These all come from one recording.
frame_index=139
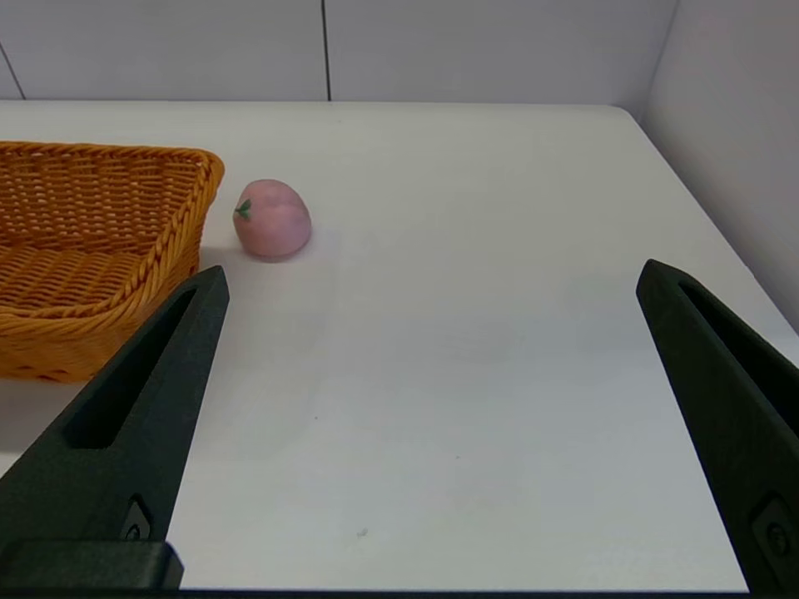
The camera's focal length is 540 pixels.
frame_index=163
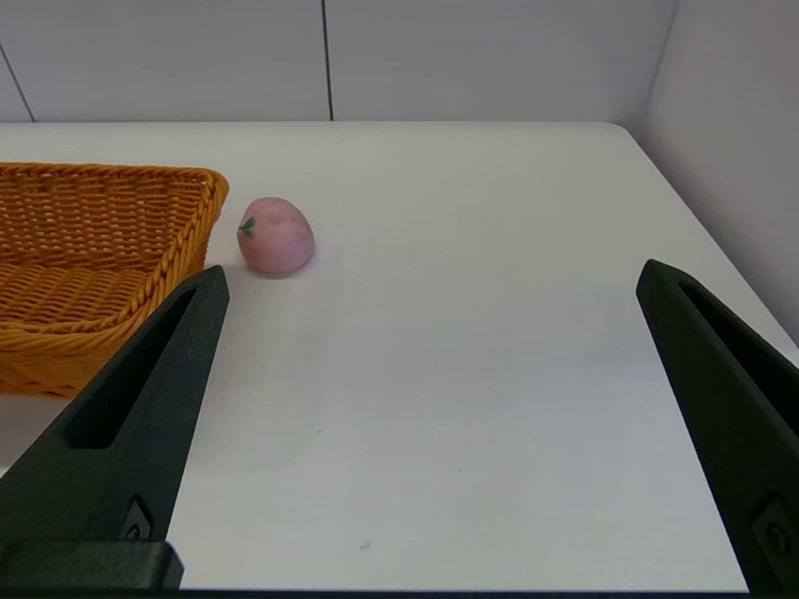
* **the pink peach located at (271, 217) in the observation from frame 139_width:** 57 mm.
